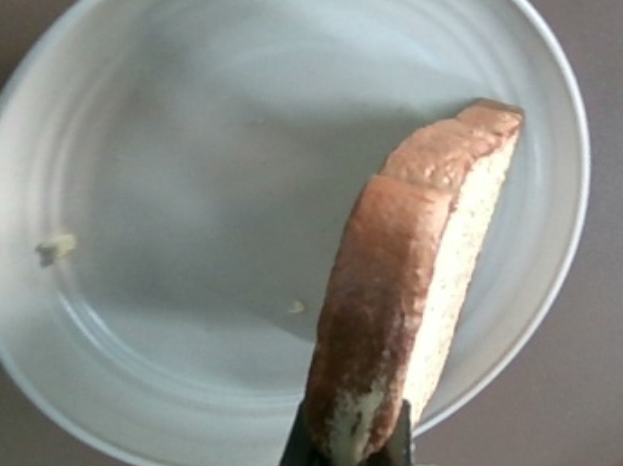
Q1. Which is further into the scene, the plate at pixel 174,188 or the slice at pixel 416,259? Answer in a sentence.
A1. Between the plate at pixel 174,188 and the slice at pixel 416,259, the more distant from the lens is the plate.

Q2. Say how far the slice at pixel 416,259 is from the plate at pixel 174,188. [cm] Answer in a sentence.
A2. Going straight from the slice at pixel 416,259 to the plate at pixel 174,188 covers 11.6 centimeters.

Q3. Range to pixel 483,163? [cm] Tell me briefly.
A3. The camera sees pixel 483,163 at a depth of 16.9 centimeters.

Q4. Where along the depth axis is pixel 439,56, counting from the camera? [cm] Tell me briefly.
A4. The distance from the camera to pixel 439,56 is 22.4 centimeters.

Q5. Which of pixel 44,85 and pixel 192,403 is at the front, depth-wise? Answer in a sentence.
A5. Measured from the camera, the closer of pixel 44,85 and pixel 192,403 is pixel 44,85.

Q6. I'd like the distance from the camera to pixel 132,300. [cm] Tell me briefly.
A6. The z-distance from the camera to pixel 132,300 is 23.3 centimeters.

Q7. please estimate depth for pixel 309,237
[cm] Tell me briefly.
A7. The picture puts pixel 309,237 at a depth of 23.9 centimeters.

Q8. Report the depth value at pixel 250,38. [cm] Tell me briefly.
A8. The distance between the lens and pixel 250,38 is 20.7 centimeters.

